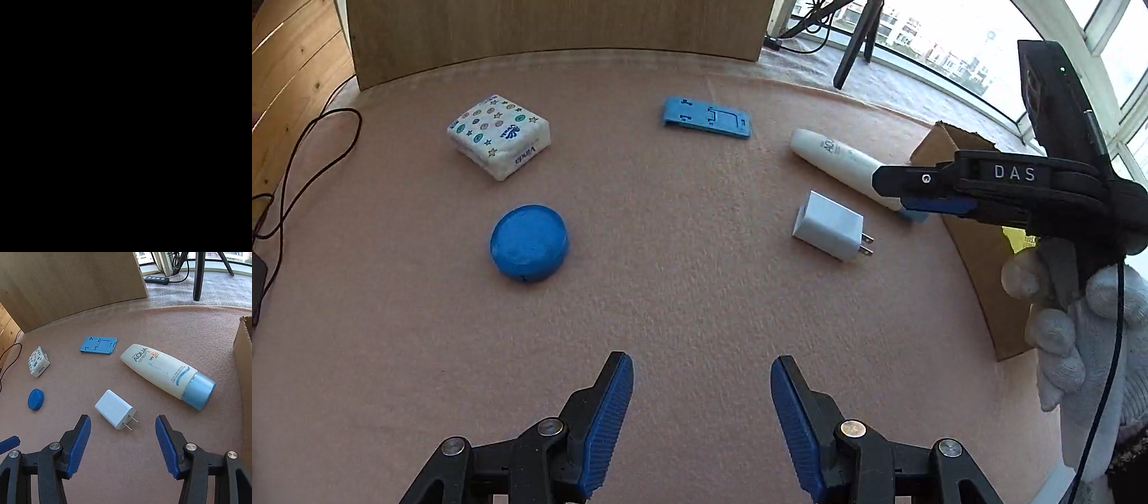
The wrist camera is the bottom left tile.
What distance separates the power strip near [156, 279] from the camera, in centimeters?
About 30.3 centimeters

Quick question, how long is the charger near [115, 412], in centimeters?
About 5.1 centimeters

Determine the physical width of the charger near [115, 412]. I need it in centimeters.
About 3.5 centimeters

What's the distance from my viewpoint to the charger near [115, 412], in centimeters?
About 18.4 centimeters

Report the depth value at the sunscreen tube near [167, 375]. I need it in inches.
About 6.8 inches

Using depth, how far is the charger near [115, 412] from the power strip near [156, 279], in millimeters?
About 336 millimeters

